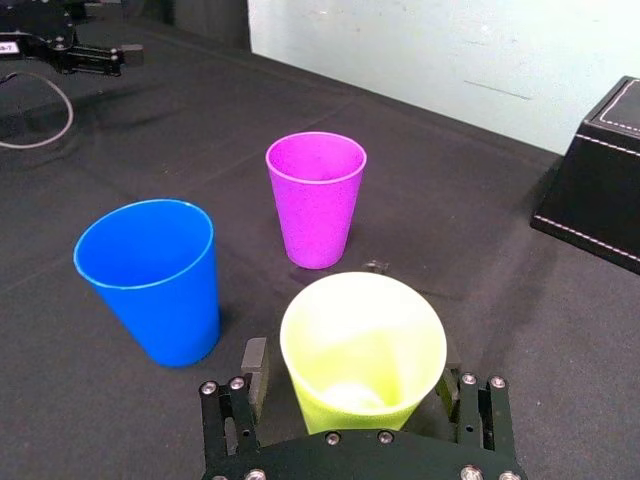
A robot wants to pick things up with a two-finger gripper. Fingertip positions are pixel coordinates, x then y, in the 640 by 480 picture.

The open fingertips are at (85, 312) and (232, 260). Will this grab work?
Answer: Yes

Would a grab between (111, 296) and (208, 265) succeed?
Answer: No

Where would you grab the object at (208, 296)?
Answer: [[74, 310], [238, 254]]

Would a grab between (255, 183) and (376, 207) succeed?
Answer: Yes

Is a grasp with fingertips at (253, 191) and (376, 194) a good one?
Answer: Yes

